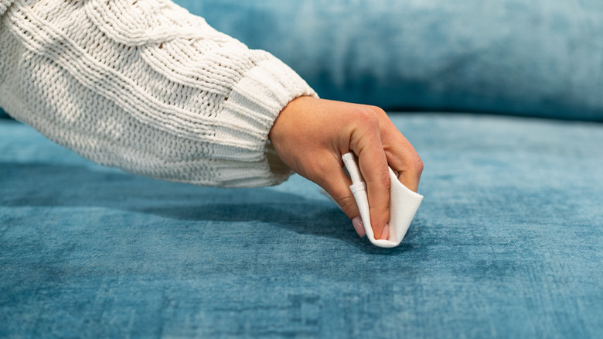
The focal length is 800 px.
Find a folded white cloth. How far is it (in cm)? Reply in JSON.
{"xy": [396, 203], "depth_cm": 56.7}
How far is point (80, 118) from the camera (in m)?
0.639
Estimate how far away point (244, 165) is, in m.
0.624
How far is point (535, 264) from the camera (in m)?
0.554
